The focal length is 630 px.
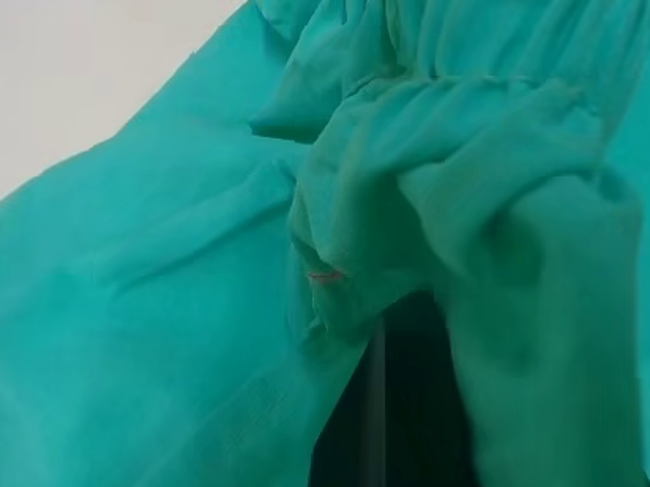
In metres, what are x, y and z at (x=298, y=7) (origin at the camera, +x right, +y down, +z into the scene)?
(-0.006, -0.062, 0.166)

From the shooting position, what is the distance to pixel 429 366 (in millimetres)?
66

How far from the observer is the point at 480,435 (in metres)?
0.06

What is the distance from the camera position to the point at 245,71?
169mm

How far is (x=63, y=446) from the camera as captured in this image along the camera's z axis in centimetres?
12.7

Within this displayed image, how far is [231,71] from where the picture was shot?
0.568 ft

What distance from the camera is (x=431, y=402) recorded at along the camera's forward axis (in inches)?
2.52

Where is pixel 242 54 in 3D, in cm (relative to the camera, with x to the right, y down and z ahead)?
(-2.2, -5.2, 17.7)

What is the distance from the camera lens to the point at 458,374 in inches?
2.62

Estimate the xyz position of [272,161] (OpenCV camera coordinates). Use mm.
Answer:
(-11, -17, 133)

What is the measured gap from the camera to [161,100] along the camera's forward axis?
180 mm

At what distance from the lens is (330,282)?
8.7 cm
